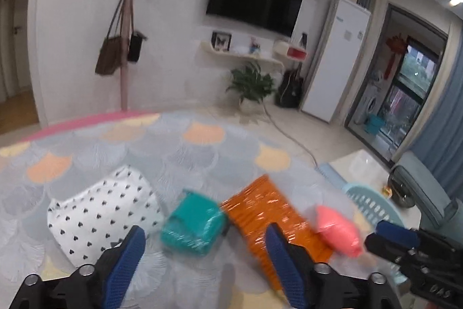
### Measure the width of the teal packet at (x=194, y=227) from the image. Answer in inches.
~1.5 in

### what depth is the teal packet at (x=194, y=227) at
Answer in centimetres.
~14.6 cm

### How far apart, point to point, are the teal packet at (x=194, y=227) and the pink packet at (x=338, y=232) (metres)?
~0.127 m

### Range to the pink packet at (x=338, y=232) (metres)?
~0.153 m

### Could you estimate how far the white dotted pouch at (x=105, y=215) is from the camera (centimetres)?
~14.1 cm

